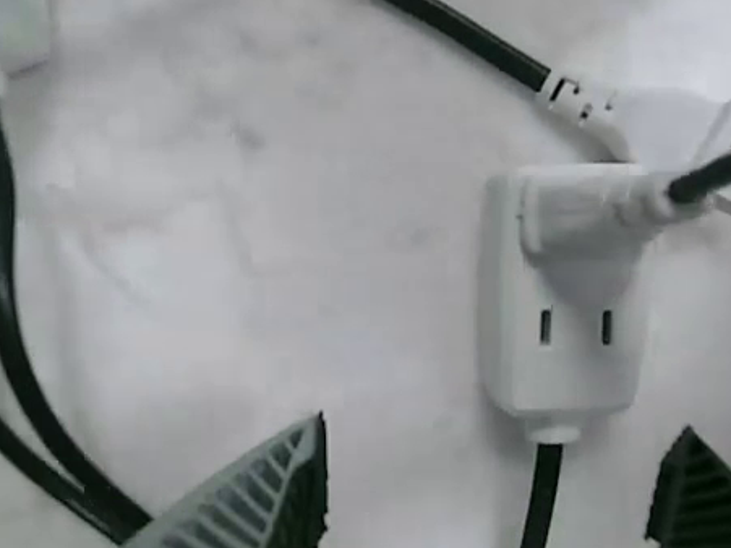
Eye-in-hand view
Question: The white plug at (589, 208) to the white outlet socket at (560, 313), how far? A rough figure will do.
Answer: 23 mm

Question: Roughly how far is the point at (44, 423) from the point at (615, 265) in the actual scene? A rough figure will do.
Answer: 122 mm

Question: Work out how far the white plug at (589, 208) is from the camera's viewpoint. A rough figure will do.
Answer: 130 mm

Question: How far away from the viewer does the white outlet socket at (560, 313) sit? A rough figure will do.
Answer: 144 mm

